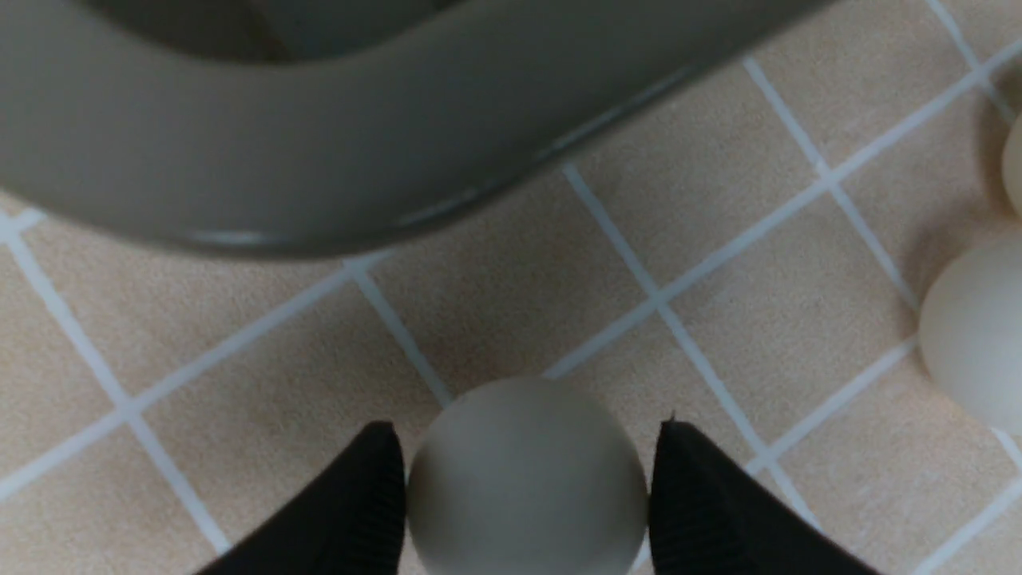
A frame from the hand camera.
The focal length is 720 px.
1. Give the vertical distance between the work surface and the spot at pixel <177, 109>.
8.9 cm
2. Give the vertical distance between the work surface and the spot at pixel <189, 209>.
8.9 cm
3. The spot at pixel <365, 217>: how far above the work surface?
8.9 cm
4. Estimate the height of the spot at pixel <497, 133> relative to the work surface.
8.9 cm
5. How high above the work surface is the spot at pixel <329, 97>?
9.0 cm
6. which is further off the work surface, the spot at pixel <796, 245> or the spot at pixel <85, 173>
the spot at pixel <85, 173>
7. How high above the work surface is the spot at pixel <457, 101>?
9.0 cm
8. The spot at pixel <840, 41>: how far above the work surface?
0.0 cm
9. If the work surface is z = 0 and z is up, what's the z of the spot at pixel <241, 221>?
8.9 cm
